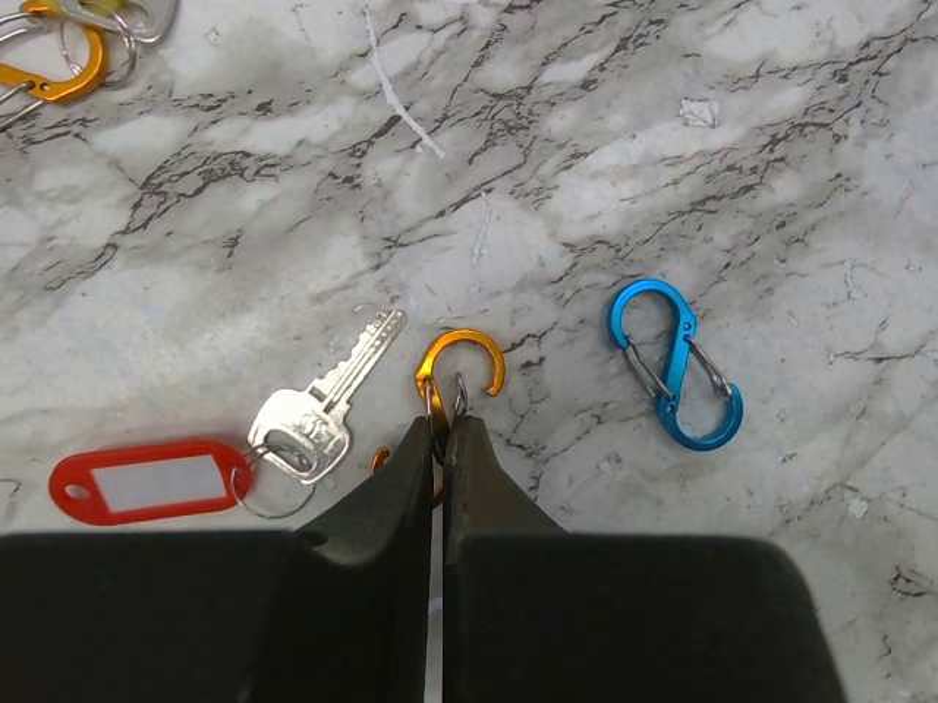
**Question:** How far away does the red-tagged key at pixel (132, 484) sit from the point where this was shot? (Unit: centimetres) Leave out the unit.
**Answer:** 14.4

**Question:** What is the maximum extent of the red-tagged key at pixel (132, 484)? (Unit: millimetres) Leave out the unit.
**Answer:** 49

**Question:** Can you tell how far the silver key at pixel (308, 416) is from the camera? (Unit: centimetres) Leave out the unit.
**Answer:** 15.2

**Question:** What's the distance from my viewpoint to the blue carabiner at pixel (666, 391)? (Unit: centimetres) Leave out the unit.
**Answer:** 15.4

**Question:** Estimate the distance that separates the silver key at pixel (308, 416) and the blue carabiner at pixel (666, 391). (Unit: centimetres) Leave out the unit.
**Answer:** 9.6

